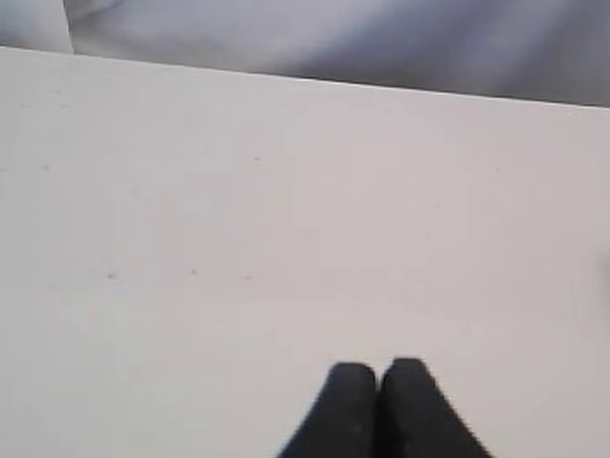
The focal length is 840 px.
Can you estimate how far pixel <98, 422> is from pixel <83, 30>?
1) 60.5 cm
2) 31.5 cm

1

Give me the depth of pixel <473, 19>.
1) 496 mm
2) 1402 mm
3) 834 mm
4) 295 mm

3

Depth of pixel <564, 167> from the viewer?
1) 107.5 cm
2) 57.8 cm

2

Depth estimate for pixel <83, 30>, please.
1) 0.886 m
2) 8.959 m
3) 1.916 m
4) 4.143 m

1

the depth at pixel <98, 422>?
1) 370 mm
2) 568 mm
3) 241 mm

1

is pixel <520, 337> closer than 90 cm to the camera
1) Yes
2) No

1

